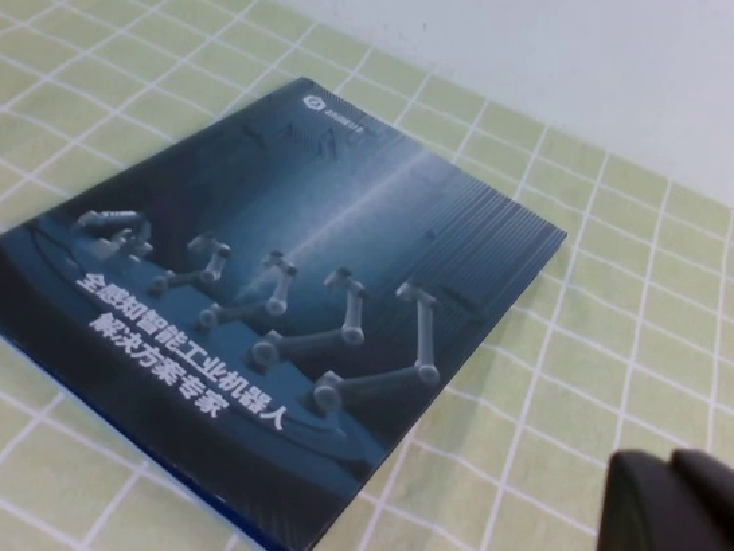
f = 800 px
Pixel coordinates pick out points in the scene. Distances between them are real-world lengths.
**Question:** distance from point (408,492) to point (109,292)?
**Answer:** Estimated: 6.6 in.

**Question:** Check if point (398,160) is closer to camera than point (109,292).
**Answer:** no

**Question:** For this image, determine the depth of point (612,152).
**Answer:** That's 24.2 in.

